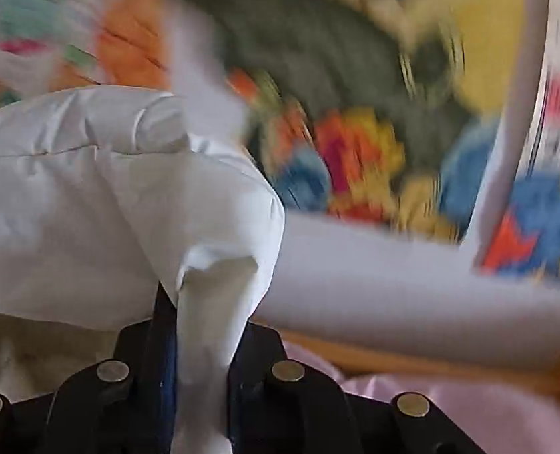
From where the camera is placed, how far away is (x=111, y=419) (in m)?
0.066

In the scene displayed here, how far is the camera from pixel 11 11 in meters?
0.287

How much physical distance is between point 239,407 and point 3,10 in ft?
1.354

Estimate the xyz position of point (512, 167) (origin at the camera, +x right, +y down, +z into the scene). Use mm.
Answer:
(182, -39, 276)

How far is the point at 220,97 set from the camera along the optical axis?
11.97 inches

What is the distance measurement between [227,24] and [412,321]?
0.309 metres

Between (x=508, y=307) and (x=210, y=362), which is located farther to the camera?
(x=508, y=307)

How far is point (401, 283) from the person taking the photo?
35.6 centimetres

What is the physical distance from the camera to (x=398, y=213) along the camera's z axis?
1.057 feet

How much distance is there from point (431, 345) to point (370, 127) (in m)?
0.234

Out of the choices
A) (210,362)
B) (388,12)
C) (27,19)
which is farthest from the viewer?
(27,19)

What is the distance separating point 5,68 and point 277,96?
0.924 feet

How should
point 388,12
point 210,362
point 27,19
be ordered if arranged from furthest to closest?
point 27,19
point 388,12
point 210,362

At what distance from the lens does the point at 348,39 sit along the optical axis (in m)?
0.257

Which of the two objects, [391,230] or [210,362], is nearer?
[210,362]

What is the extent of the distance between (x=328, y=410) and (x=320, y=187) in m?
0.267

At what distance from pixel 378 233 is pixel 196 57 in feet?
0.669

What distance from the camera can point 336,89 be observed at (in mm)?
280

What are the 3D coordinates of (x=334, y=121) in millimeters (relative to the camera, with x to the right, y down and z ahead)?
(42, -77, 294)

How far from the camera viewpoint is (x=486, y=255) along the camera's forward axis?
0.321m

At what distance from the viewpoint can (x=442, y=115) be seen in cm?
27.1

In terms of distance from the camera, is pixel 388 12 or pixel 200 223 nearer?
pixel 200 223

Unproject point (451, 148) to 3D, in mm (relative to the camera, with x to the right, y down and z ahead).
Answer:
(130, -54, 282)
